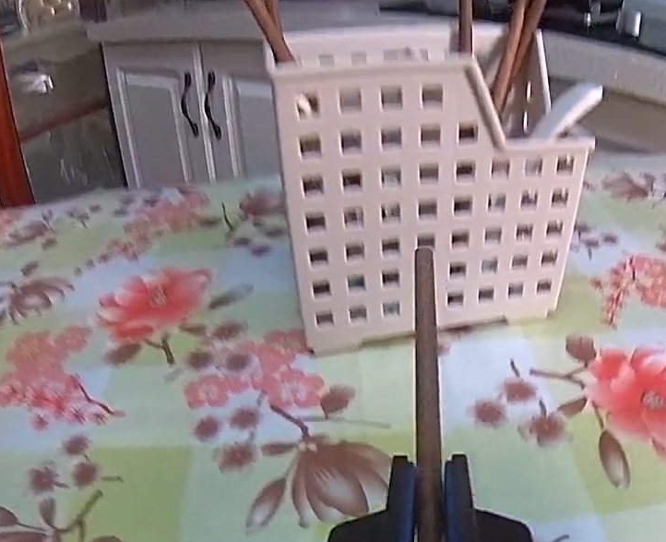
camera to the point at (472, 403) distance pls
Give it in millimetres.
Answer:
259 mm
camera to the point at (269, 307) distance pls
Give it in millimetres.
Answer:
336 mm
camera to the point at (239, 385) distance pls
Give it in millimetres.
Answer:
283 mm
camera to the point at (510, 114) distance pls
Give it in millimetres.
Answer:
304 mm
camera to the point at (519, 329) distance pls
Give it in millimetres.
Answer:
303 mm
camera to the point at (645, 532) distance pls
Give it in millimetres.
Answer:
187 mm
